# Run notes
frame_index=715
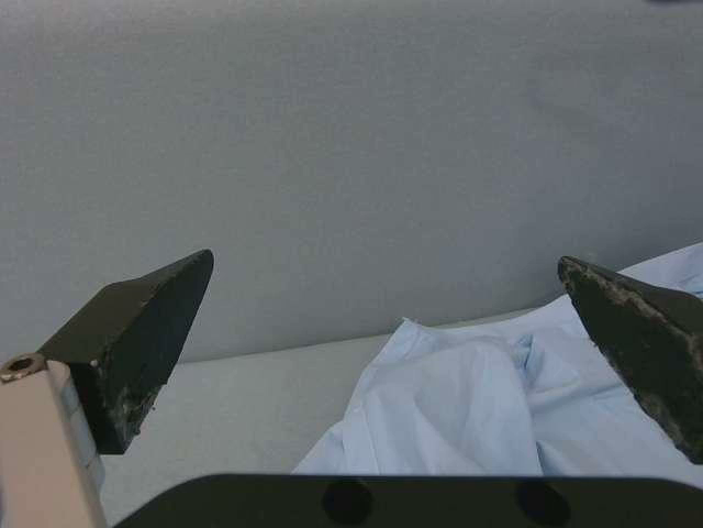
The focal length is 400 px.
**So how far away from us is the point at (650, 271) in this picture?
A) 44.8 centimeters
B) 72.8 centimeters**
A

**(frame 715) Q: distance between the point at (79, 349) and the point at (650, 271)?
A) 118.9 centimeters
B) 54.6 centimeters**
B

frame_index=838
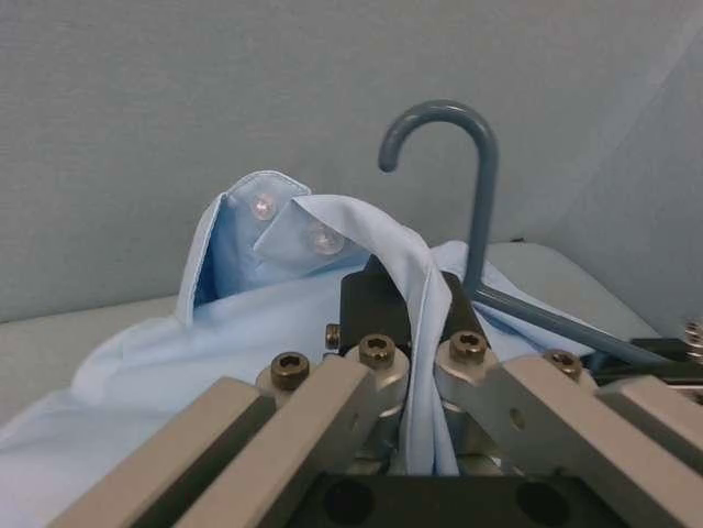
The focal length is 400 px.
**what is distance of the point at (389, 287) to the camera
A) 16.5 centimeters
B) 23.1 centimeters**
A

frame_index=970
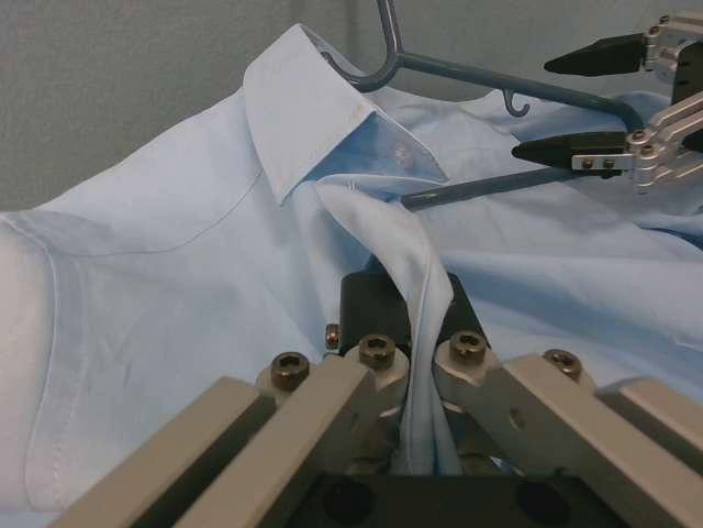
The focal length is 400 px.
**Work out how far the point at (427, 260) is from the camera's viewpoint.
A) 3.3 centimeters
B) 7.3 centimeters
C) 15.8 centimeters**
C

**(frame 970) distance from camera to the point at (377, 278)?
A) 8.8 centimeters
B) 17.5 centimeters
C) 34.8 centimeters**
B

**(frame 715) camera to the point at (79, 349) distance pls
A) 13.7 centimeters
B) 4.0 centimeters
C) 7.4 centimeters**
C

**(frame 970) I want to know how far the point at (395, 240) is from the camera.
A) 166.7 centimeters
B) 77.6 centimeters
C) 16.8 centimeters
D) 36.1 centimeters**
C

